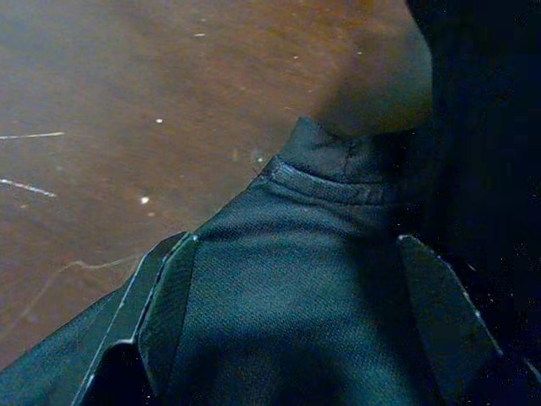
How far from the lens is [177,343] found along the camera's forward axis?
0.09 m

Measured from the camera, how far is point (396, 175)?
0.12 metres

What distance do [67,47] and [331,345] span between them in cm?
18.1

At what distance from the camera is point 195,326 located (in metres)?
0.10

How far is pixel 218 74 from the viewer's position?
0.528 feet

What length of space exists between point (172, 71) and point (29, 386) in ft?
0.44

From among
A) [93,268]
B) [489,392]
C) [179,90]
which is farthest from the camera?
[179,90]

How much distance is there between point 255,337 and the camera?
0.09 m

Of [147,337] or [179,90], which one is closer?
[147,337]

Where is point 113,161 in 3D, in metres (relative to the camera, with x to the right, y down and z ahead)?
(-0.065, -0.016, 0.139)

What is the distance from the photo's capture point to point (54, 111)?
0.15 m

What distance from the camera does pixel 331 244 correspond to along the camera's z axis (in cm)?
10.7

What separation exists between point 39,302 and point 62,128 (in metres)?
0.07

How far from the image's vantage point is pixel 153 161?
139mm

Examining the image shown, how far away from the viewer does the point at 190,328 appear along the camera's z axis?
0.326 feet

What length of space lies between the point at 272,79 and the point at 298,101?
18mm

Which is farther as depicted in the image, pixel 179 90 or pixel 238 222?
pixel 179 90

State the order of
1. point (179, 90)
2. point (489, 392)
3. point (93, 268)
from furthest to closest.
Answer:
point (179, 90)
point (93, 268)
point (489, 392)

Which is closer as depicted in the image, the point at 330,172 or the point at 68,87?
the point at 330,172

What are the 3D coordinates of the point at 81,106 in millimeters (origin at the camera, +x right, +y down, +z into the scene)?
(-86, -42, 153)

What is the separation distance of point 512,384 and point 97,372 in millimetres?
73

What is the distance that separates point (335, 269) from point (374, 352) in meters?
0.02

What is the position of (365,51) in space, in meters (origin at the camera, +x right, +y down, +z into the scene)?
(0.044, -0.072, 0.166)
